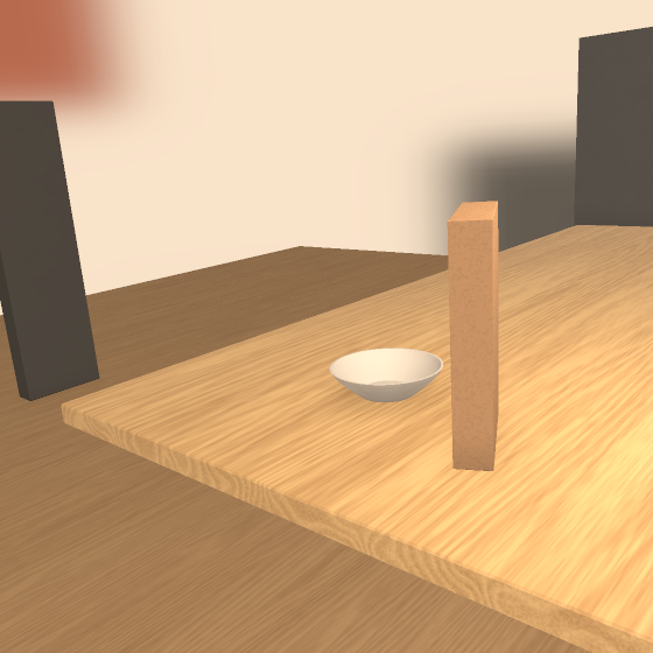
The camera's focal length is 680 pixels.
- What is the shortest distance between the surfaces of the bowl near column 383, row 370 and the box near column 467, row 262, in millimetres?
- 39 millimetres
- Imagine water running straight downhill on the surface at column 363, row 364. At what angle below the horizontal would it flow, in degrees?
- 46 deg
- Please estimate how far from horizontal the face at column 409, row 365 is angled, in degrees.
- 44 deg
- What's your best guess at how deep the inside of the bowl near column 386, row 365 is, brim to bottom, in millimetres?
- 34 millimetres
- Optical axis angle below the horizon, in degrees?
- 15 deg
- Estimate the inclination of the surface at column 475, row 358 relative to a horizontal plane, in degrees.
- 90 deg
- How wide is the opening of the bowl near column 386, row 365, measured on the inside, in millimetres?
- 138 millimetres
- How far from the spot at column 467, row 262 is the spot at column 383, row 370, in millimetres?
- 335 millimetres
